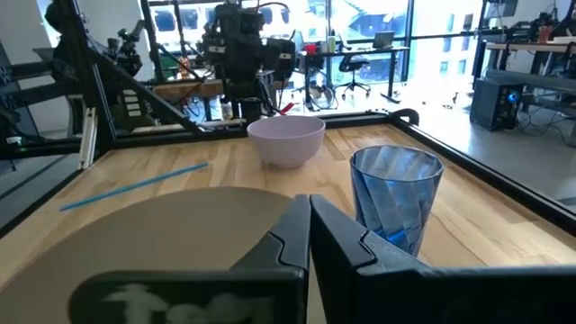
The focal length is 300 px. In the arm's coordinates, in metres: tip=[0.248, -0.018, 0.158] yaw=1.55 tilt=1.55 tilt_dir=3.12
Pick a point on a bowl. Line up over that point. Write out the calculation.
Bowl: pixel (299, 142)
Where the gripper would land: below the image
Gap right in the image: about 0.002 m
Gap up in the image: about 0.381 m
Image right, in the arm's axes = (cos(yaw), sin(yaw)) = (cos(1.55), sin(1.55)) = (0.021, 1.000)
Image up, in the arm's axes = (-sin(yaw), cos(yaw)) = (-1.000, 0.021)
Move = gap right * image right + gap up * image up = 0.002 * (0.021, 1.000) + 0.381 * (-1.000, 0.021) = (-0.381, 0.010) m
New position = tip + move = (0.248, -0.018) + (-0.381, 0.010) = (-0.133, -0.008) m
Distance to move = sqrt((-0.381)^2 + 0.010^2) = 0.381 m
Lined up already (within 0.02 m)? 0.381 >= 0.02, so no
